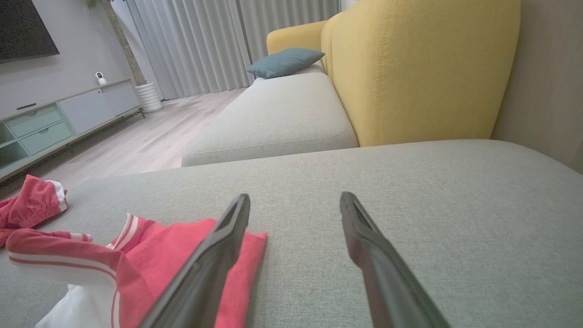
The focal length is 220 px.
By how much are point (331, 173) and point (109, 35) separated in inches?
156.81

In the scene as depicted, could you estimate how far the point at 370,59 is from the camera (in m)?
0.509

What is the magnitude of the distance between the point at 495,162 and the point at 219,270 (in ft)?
1.484

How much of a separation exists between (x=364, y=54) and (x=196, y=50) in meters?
3.804

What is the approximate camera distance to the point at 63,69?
2272 millimetres

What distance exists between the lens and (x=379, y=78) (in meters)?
0.506

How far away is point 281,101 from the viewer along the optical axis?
0.928 meters

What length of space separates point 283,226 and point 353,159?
0.205 metres

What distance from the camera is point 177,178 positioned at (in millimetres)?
474

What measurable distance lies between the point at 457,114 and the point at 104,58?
12.641ft

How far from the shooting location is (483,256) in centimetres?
21.9

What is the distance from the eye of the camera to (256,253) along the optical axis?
0.797ft

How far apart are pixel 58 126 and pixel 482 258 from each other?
288.7 cm

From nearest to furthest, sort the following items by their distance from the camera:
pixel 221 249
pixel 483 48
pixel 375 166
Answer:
pixel 221 249 → pixel 375 166 → pixel 483 48

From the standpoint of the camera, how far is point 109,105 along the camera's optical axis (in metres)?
2.433

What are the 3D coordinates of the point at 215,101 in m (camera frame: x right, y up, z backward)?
(-1.054, 1.108, -3.077)

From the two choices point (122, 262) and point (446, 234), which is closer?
point (122, 262)

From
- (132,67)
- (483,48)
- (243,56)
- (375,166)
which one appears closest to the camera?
(375,166)

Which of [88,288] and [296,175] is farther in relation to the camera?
[296,175]

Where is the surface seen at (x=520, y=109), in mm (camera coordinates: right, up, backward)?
(497, 158, -463)

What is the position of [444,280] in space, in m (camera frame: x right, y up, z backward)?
(0.144, -0.093, -0.207)

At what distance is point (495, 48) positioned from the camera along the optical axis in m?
0.434

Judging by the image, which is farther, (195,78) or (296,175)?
(195,78)
